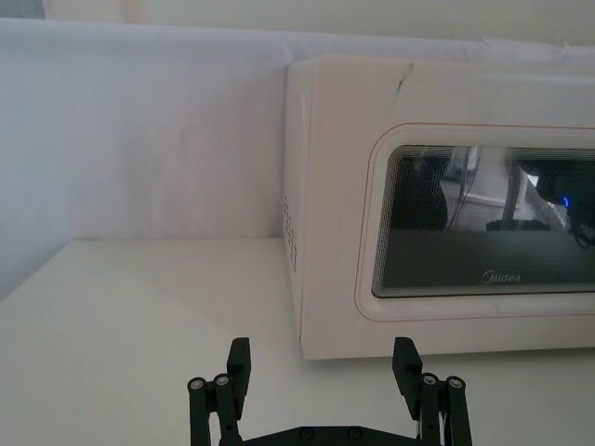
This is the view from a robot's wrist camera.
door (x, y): <473, 223>
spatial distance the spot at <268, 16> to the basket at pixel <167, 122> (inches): Basket not found.
